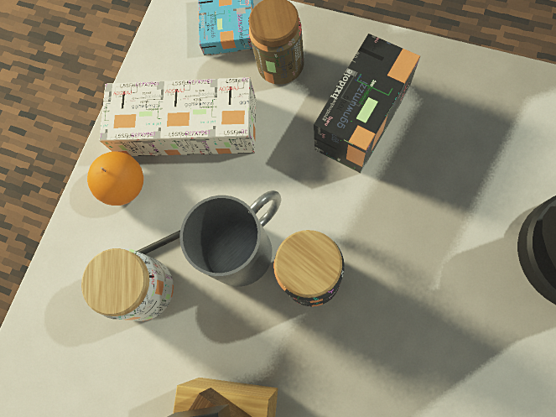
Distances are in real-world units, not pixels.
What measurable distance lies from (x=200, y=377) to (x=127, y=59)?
0.432m

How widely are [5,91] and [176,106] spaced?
1320 mm

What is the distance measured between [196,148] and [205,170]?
0.101 ft

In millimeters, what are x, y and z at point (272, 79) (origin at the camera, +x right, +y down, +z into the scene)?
(-8, -165, 630)

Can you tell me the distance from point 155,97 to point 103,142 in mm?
83

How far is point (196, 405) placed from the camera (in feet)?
1.395

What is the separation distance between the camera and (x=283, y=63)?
0.592m

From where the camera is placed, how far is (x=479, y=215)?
584 mm

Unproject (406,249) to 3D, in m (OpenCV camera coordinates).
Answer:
(0.149, 0.048, 0.582)

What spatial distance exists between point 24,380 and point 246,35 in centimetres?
50.5

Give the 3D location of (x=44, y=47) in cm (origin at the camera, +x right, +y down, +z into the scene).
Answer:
(-79.1, -54.5, 164.5)

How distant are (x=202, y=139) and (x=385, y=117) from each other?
8.29 inches

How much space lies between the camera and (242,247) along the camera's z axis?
595 millimetres

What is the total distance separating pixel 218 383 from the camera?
1.758ft

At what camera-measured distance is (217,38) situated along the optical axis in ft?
2.102

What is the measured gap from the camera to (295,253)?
46.3cm

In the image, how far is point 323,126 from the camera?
54.2 cm

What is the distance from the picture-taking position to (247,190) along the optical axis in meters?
0.616
